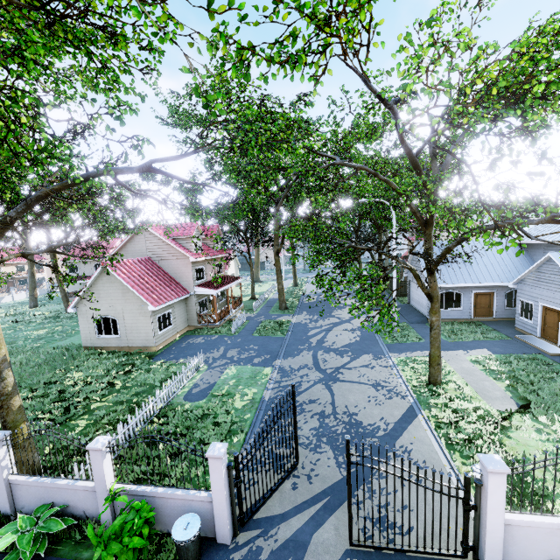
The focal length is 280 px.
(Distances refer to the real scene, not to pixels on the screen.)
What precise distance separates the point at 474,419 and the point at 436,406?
154cm

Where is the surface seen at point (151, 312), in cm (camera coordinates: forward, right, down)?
(1989, -911, 233)

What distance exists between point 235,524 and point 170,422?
606cm

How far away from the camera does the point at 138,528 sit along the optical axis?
21.9 ft

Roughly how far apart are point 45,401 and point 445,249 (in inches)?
779

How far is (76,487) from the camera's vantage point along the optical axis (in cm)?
773

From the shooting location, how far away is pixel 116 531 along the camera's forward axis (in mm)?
6461

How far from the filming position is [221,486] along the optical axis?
6.88 metres

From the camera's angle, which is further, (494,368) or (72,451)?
(494,368)

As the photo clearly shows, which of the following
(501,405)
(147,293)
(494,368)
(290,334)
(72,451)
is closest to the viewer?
(72,451)

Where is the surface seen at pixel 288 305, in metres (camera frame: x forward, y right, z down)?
(32.69, 0.97, 3.01)

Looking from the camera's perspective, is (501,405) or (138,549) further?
(501,405)

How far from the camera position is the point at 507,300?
2191cm

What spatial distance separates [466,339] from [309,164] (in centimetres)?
1943

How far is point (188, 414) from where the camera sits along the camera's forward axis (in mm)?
12750

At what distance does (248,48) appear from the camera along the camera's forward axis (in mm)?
4738

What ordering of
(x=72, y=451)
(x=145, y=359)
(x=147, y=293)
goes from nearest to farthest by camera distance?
(x=72, y=451) → (x=145, y=359) → (x=147, y=293)

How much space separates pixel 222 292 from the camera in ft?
103

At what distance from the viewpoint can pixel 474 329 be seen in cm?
2069

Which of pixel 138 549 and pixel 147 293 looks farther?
pixel 147 293

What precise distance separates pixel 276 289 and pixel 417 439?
34.6m

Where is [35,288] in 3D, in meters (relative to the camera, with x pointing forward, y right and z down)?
(38.88, -33.95, 1.15)

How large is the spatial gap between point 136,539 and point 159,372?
10453 mm
